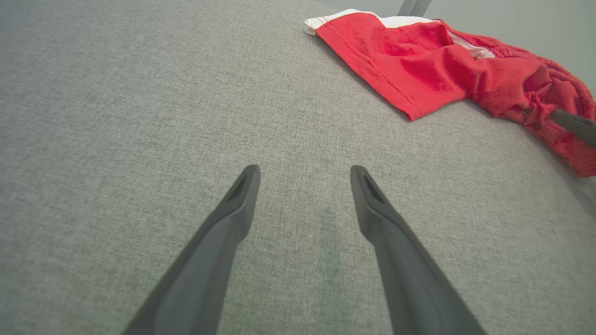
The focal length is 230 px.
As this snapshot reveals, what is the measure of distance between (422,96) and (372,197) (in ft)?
0.50

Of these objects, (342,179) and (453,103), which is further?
(453,103)

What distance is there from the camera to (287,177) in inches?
5.27

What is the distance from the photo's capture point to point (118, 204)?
0.355 ft

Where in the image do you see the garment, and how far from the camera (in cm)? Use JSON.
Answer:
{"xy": [418, 64], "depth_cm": 21.1}

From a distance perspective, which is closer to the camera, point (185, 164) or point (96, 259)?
point (96, 259)

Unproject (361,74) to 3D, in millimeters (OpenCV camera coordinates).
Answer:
(56, -74, 196)

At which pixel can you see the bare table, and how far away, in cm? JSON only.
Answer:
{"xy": [139, 93], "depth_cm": 14.6}

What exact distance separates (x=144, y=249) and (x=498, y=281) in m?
0.19

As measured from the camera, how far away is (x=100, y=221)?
0.10 metres

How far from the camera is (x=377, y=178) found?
0.478ft

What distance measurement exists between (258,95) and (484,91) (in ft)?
0.68

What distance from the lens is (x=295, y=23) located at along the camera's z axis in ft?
0.82

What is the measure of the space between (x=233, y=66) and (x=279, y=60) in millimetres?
40

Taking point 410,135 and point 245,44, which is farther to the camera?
point 245,44

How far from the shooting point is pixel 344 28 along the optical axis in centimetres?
21.6

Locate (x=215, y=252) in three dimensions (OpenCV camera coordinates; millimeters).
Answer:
(-24, 27, 67)

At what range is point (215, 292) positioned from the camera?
6.6 cm

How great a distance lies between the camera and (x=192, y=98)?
151 millimetres
